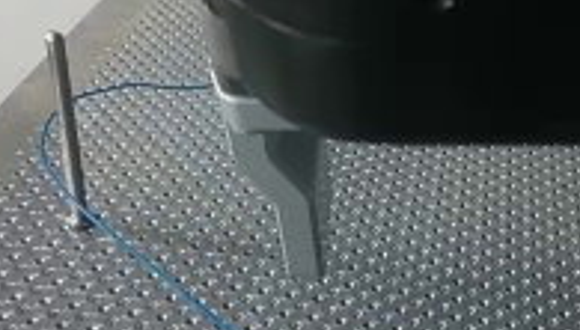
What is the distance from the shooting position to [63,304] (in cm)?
64.1

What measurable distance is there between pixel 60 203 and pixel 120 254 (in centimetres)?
8.1

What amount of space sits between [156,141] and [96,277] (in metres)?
0.183

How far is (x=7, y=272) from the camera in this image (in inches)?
26.29

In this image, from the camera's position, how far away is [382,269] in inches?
26.60

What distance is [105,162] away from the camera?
2.582 ft

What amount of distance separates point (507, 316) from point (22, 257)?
1.154 ft

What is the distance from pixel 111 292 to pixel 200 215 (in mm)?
106

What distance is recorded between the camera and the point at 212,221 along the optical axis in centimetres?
72.2

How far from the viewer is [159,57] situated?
949 mm

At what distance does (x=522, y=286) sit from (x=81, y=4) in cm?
123.7

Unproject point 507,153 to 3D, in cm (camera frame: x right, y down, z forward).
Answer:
(19.9, -1.2, 81.7)

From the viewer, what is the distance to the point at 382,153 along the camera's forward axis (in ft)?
2.658

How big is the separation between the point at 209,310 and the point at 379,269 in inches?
5.15

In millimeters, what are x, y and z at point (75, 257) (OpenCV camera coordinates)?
(-154, 68, 684)

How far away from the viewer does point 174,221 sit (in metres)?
0.721

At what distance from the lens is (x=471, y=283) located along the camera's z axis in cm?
66.3

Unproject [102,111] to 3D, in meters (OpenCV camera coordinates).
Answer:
(-0.167, -0.048, 0.855)
